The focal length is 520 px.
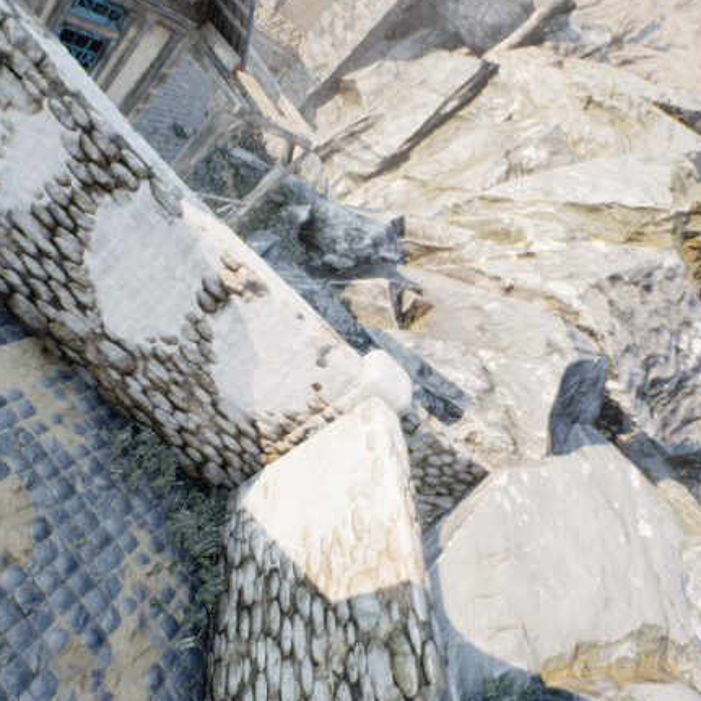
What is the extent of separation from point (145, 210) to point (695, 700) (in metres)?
8.60

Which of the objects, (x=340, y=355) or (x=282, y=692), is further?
(x=340, y=355)

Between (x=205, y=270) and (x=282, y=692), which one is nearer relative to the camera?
(x=282, y=692)

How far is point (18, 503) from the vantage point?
17.0 feet

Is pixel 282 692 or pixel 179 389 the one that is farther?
pixel 179 389

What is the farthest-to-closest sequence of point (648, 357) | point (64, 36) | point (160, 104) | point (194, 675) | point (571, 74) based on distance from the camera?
1. point (571, 74)
2. point (648, 357)
3. point (160, 104)
4. point (64, 36)
5. point (194, 675)

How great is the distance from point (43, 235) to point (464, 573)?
624 cm

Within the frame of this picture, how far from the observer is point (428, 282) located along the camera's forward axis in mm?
14758

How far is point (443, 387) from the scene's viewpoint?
394 inches

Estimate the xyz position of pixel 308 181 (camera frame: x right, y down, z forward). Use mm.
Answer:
(-1611, -6097, 19085)

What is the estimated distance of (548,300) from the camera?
45.7ft

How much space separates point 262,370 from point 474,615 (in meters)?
3.62

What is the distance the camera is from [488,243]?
1635cm

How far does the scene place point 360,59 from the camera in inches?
1440

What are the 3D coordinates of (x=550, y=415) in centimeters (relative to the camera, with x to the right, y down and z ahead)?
(387, 131, 1055)

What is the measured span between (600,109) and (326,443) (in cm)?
3184

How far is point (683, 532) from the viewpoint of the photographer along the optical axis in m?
13.9

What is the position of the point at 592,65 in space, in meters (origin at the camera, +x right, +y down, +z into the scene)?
(14.18, -16.78, 32.95)

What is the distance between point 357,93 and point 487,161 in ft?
41.1

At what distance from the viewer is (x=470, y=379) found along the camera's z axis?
33.6 ft

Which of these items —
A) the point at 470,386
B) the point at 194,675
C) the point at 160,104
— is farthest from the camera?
the point at 160,104

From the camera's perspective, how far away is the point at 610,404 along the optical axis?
14.9 m

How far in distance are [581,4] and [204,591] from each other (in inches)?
2987
